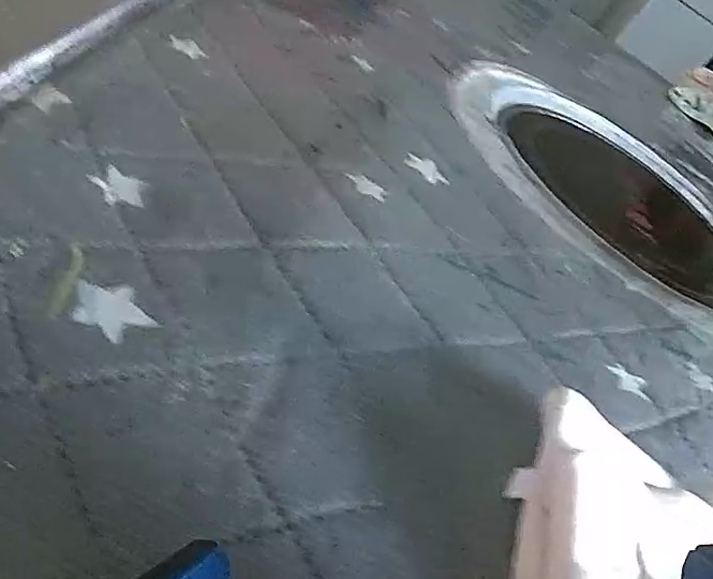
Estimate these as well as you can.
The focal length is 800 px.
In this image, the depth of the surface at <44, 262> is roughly 9.4 inches.
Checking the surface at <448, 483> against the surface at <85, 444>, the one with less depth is the surface at <85, 444>.
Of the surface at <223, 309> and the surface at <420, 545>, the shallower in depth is the surface at <420, 545>.
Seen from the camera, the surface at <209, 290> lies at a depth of 10.5 inches.
